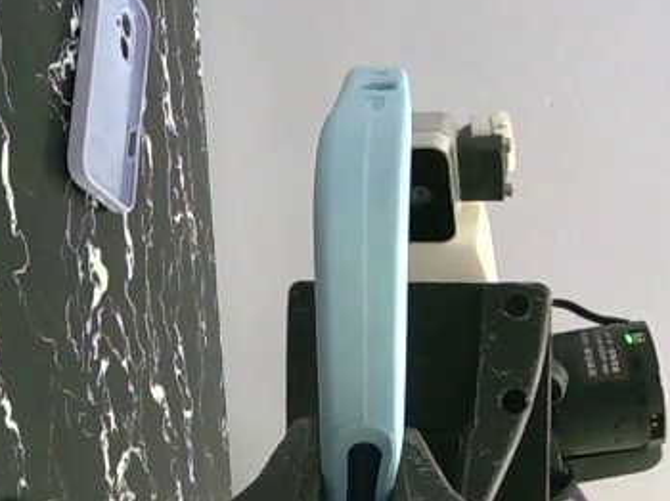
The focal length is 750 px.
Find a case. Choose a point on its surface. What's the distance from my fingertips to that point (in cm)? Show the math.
Where the fingertips would meet: pixel (362, 440), depth ≈ 14.9 cm
Case: pixel (355, 318), depth ≈ 9.6 cm
Forward = object depth − fingertip depth = 9.6 − 14.9 = -5.3 cm
Right of the fingertips ≈ 0.0 cm
Down from the fingertips ≈ -2.3 cm
Straight-line distance = √(forward² + right² + down²) = √((-5.3)² + 0.0² + (-2.3)²) = 5.8 cm
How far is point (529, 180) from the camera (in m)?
0.759
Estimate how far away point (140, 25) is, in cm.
53.4
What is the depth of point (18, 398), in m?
0.393
